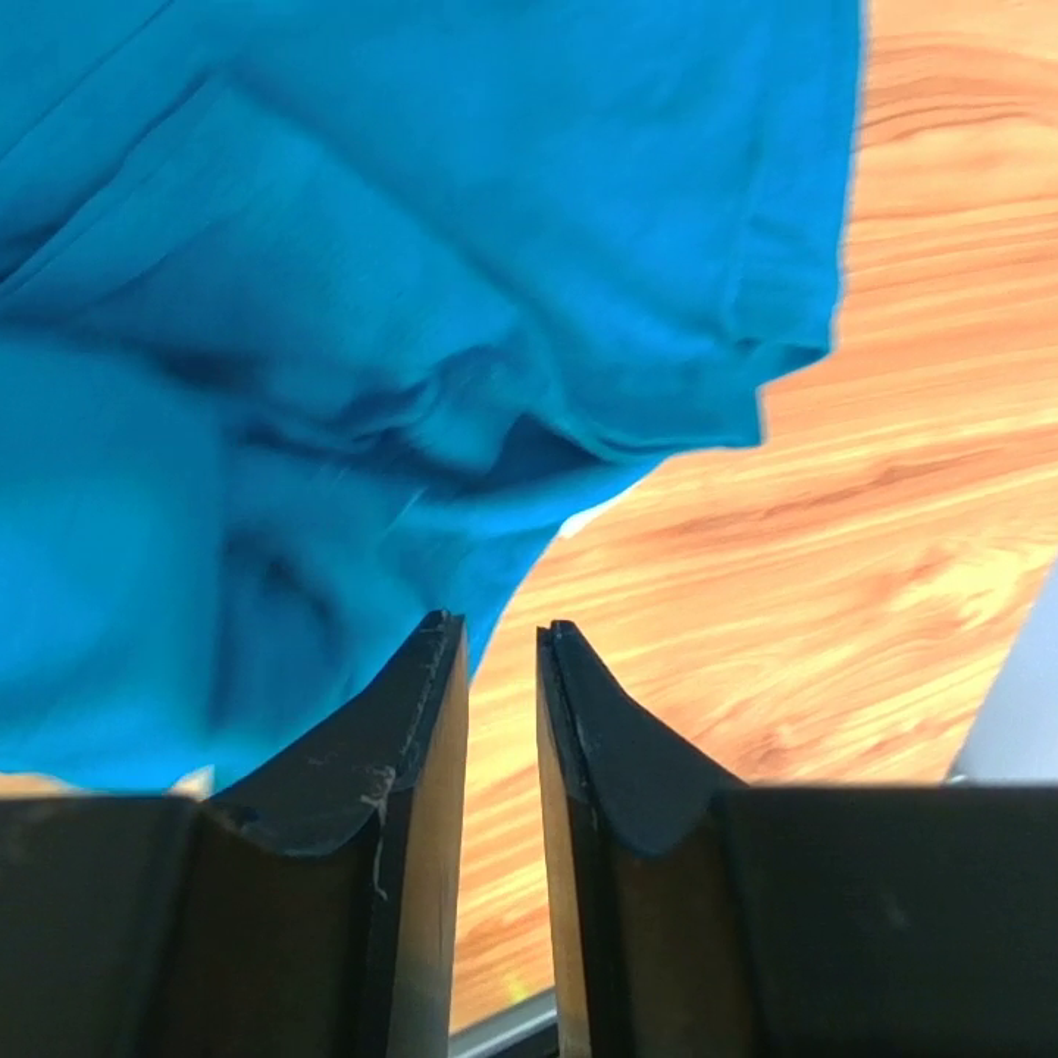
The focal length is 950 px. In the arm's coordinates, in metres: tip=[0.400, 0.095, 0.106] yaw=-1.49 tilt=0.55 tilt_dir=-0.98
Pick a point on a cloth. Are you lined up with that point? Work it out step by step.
Cloth: at (144, 321)
Where the gripper would land: (322, 412)
Offset right in the image ≈ -0.032 m
Offset up in the image ≈ 0.030 m
Image right, in the arm's axes = (cos(yaw), sin(yaw)) = (cos(-1.49), sin(-1.49)) = (0.081, -0.997)
Image up, in the arm's axes = (-sin(yaw), cos(yaw)) = (0.997, 0.081)
Move = offset right × image right + offset up × image up = -0.032 × (0.081, -0.997) + 0.030 × (0.997, 0.081) = (0.027, 0.034) m
New position = tip + move = (0.400, 0.095) + (0.027, 0.034) = (0.427, 0.129) m
Length of the move = √(0.027² + 0.034²) = 0.043 m
Lined up (within 0.02 m)? 0.043 ≥ 0.02, so no
